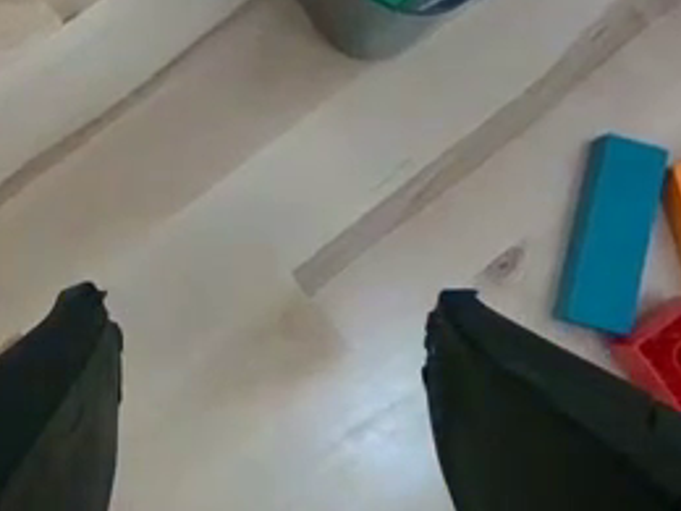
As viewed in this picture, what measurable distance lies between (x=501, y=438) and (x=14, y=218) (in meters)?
0.27

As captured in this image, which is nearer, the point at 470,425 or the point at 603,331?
the point at 470,425

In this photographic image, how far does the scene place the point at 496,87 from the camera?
1.137 feet

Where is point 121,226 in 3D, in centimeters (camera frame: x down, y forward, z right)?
(-1.1, 32.0, -8.5)

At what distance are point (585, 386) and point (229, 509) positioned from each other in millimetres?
259

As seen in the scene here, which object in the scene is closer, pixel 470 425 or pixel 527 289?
pixel 470 425

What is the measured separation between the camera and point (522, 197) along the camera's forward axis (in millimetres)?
345

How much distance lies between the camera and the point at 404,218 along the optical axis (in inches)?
13.28

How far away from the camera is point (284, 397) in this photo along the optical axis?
326 millimetres

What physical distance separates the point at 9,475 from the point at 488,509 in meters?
0.05

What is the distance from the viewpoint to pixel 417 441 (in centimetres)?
33.3

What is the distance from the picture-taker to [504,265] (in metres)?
0.34

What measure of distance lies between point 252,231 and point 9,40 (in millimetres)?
123

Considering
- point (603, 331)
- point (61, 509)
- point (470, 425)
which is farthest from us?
point (603, 331)

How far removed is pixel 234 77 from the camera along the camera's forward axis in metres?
0.33

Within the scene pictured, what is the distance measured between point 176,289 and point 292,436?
7.0 cm

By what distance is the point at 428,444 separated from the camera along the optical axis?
0.33m

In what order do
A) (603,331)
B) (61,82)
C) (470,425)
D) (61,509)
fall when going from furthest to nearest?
(603,331)
(61,82)
(470,425)
(61,509)

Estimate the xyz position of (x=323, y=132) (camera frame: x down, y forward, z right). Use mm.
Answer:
(-49, 334, -8)

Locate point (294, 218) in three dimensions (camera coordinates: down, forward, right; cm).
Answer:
(-1.4, 33.0, -1.9)

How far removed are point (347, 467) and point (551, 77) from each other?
0.17 meters

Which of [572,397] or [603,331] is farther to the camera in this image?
[603,331]

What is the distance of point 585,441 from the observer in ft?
0.24
